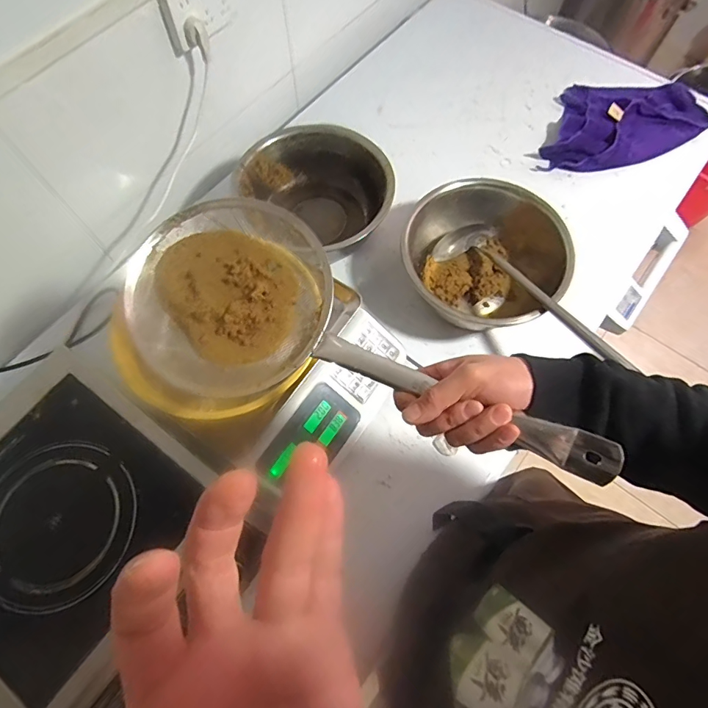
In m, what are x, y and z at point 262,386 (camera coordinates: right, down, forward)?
(-0.091, 0.033, 0.445)

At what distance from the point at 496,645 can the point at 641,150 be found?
107.3 centimetres

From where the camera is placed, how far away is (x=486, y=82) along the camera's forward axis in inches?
43.17

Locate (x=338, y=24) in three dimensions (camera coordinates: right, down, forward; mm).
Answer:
(-48, -1050, 1421)

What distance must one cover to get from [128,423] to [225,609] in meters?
0.535

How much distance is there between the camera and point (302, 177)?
95.0 centimetres

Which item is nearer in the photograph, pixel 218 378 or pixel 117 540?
pixel 218 378

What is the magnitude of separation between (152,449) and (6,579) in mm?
230

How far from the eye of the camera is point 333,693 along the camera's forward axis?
0.187m

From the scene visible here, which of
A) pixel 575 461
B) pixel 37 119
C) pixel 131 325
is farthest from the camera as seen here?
pixel 37 119

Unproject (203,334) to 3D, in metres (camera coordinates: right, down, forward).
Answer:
(-0.163, -0.021, 0.484)

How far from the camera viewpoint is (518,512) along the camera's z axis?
20.57 inches

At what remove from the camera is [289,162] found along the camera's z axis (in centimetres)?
93.6

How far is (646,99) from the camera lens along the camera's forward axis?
3.319 ft

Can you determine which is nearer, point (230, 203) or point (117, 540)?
point (230, 203)

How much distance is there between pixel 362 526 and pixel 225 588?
583 millimetres

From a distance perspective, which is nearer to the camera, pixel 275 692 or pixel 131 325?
pixel 275 692

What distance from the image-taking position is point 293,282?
508 millimetres

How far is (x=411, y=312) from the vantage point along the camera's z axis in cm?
86.9

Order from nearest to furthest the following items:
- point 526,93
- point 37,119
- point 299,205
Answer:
point 37,119 → point 299,205 → point 526,93

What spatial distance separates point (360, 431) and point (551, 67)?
1031 millimetres

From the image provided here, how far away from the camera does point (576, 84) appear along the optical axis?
3.543ft

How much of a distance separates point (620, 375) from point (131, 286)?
1.537ft
